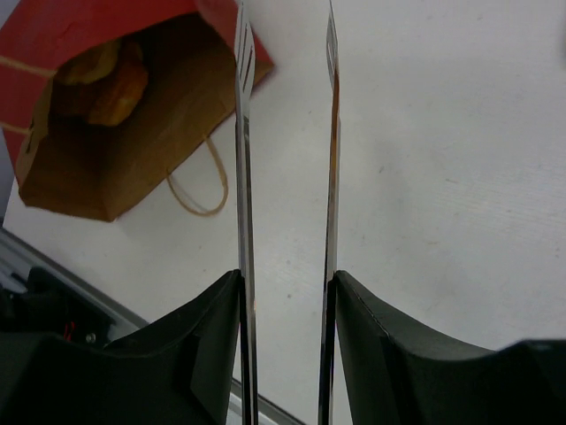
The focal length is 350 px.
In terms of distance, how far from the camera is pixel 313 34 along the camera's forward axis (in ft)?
1.24

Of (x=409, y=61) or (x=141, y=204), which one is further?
(x=141, y=204)

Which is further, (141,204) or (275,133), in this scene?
(141,204)

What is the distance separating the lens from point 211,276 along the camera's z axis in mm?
416

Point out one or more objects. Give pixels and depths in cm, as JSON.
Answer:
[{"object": "bread", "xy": [125, 87], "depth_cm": 45.1}]

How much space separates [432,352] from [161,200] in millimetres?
447

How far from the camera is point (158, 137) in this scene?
46.2cm

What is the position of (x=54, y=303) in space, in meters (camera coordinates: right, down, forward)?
(-0.333, 0.120, 0.486)

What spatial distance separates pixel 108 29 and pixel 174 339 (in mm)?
309

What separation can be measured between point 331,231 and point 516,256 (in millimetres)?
160

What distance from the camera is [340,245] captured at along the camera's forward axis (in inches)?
13.74

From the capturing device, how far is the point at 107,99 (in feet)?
1.49

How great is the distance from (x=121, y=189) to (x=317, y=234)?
29.6 cm

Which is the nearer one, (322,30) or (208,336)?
(208,336)

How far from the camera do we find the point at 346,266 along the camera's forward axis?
13.58 inches

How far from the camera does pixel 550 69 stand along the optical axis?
280mm

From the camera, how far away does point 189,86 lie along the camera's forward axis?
0.45m

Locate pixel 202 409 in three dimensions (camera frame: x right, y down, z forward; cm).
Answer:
(-2.1, 4.5, 8.1)
